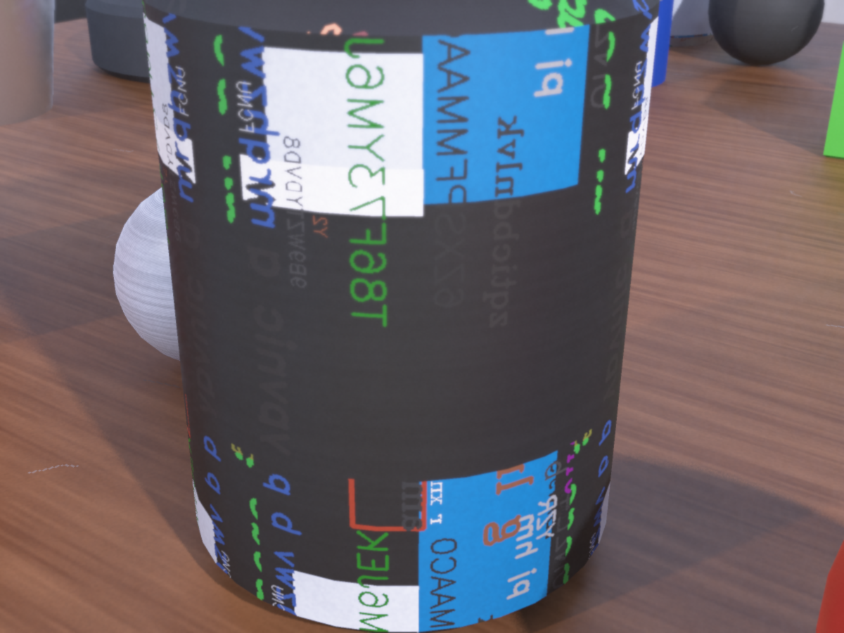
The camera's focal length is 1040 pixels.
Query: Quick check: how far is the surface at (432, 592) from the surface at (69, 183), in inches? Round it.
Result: 10
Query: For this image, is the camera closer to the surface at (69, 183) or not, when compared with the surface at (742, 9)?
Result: yes
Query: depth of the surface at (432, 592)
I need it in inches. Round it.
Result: 6
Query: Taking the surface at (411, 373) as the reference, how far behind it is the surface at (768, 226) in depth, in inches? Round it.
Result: 7
